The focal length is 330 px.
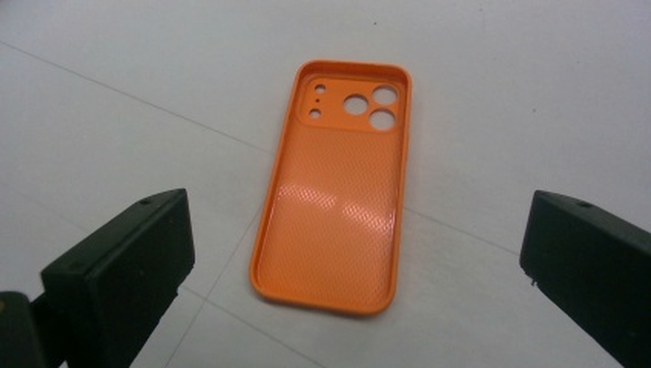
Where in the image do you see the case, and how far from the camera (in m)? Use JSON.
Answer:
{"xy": [338, 207], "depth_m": 0.194}

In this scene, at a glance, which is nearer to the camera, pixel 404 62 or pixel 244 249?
pixel 244 249

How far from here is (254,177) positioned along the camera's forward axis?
207 mm

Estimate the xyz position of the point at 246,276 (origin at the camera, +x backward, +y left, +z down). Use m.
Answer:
(-0.183, 0.043, 0.051)

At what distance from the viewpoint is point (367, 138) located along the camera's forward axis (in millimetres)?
211

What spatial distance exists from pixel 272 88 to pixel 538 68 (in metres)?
0.18

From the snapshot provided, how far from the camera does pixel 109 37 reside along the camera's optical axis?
0.883 feet

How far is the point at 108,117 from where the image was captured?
235 mm

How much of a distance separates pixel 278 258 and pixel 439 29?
201 millimetres

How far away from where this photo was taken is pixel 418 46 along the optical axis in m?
0.24

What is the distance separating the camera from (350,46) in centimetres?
24.6

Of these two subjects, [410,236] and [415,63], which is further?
[415,63]

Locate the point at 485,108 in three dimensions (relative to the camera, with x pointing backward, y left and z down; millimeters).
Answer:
(-215, -104, -49)

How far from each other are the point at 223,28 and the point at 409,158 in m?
0.18

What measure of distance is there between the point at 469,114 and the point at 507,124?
0.02 metres

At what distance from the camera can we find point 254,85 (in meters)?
0.24

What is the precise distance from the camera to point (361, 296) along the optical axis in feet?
0.57

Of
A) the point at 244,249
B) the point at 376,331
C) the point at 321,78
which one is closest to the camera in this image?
the point at 376,331
